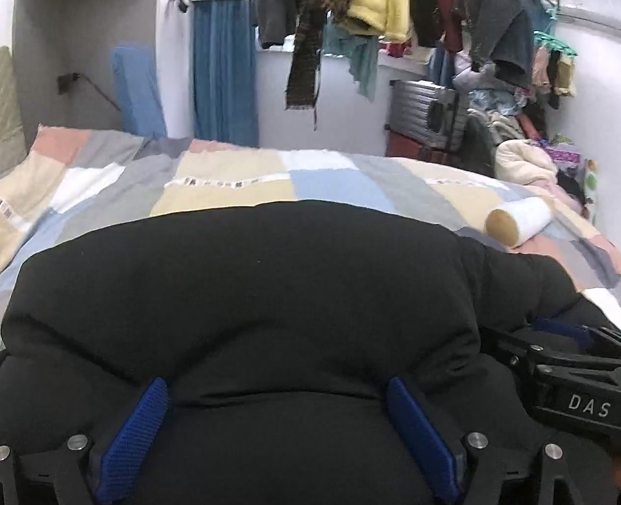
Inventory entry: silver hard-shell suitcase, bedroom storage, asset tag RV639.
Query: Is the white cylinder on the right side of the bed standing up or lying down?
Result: Lying on its side
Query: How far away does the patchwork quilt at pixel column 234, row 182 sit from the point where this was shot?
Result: approx. 550 millimeters
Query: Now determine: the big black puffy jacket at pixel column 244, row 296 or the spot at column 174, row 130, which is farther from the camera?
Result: the spot at column 174, row 130
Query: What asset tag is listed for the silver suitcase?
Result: The suitcase's asset tag is RV639.
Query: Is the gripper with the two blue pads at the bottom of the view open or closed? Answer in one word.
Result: Open
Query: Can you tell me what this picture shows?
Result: A gripper with blue pads is in front of a puffy black item on a bed with a multicoloured patchwork cover, with hanging clothes and a silver suitcase in the background.
